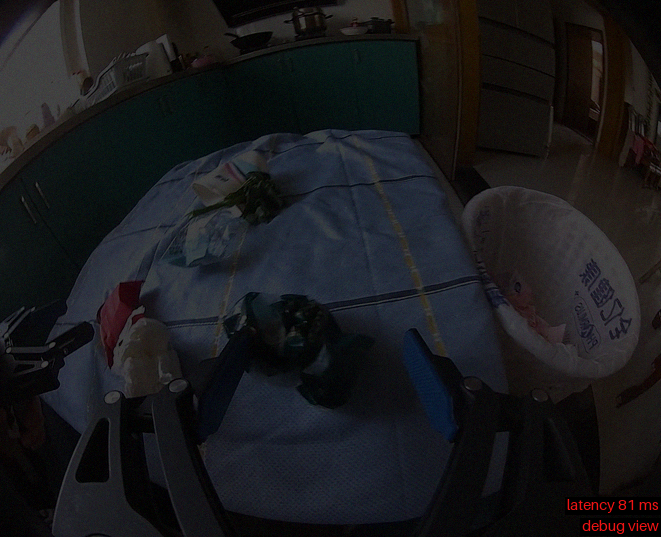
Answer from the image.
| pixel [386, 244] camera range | 219 mm |
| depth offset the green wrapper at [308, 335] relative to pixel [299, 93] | -1252 mm |
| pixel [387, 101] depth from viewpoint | 1393 mm |
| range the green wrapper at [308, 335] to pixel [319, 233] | 135 mm |
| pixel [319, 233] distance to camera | 241 mm |
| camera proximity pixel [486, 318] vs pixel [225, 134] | pixel [486, 318] |
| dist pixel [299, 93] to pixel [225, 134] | 544 mm |
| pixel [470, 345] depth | 146 mm |
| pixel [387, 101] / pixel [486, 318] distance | 1705 mm |
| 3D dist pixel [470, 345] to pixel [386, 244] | 112 mm |
